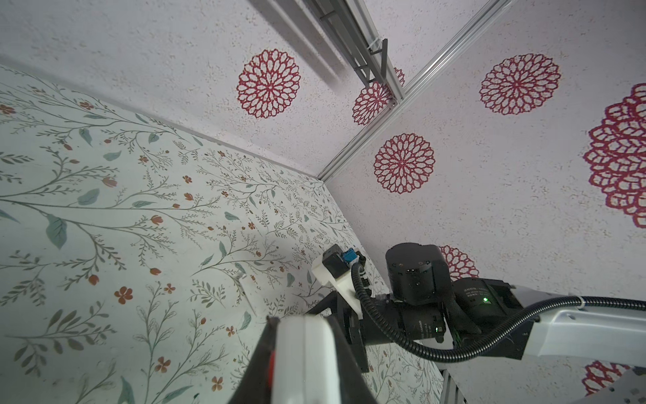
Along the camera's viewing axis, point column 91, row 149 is 0.32 m out.
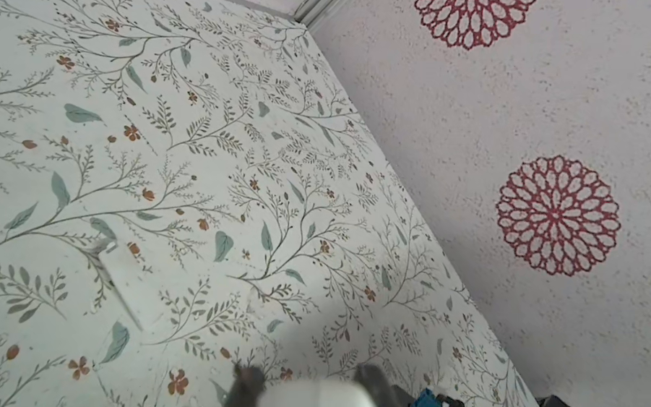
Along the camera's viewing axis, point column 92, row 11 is 0.47 m out.
